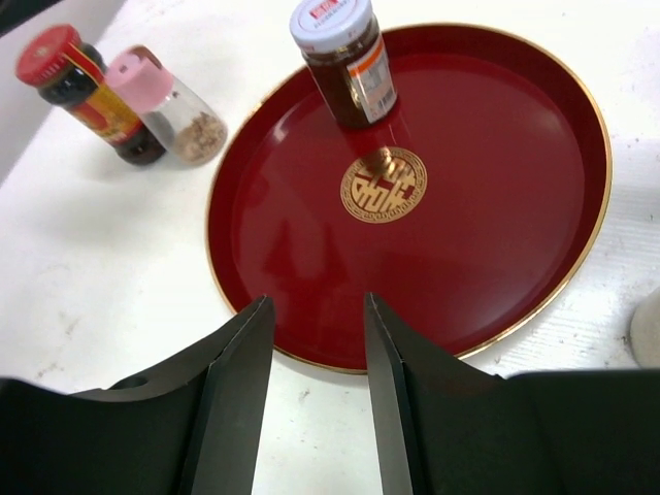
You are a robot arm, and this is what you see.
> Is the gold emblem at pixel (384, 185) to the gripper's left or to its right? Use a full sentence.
For alignment with the gold emblem at pixel (384, 185), the direction of travel is right.
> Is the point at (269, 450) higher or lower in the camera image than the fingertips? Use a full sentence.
The point at (269, 450) is lower in the camera image.
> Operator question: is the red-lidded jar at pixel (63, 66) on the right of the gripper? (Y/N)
N
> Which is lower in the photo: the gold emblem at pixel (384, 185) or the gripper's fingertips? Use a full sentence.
The gripper's fingertips are lower in the photo.
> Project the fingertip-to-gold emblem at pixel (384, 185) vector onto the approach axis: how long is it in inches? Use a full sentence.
In the gripper's forward direction, the gap from the tips to the gold emblem at pixel (384, 185) measures 6.6 inches.
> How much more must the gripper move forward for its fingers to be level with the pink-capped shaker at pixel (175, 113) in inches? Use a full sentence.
Projected onto the approach axis, the distance from the fingertips to the pink-capped shaker at pixel (175, 113) comes to 10.0 inches.
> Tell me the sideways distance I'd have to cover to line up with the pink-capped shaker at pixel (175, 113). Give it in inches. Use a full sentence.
The lateral move that lines the hand up with the pink-capped shaker at pixel (175, 113) is 5.4 inches to the left.
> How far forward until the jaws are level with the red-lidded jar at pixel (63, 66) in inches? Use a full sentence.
In the gripper's forward direction, the gap from the tips to the red-lidded jar at pixel (63, 66) measures 10.3 inches.
